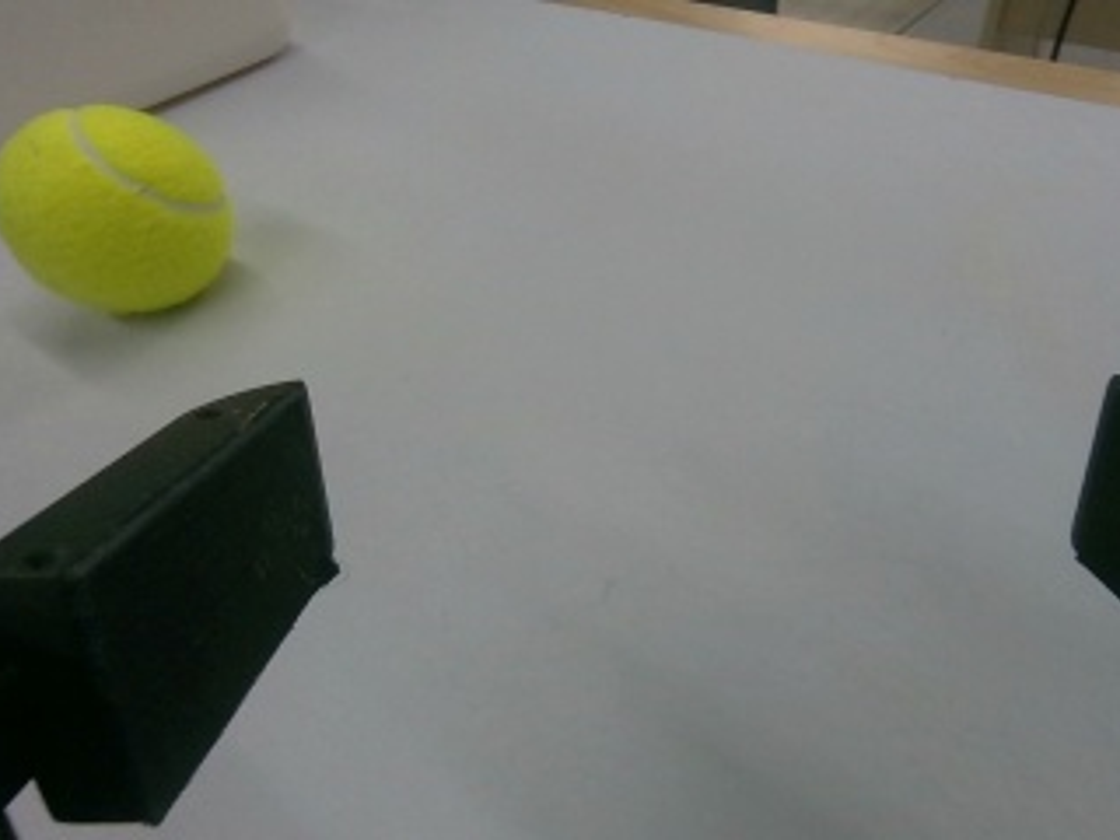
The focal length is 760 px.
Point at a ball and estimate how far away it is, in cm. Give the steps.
Location: (113, 208)
Opposite edges: (112, 106), (112, 313)
Size in pixels = 313 − 106 = 207 px
True size ≈ 6.4 cm
Depth = focal length × true size ÷ size in pixels = 760 × 6.4 ÷ 207 = 23.5 cm
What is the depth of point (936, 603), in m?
0.176
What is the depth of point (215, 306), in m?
0.269
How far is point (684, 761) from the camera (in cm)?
15.3
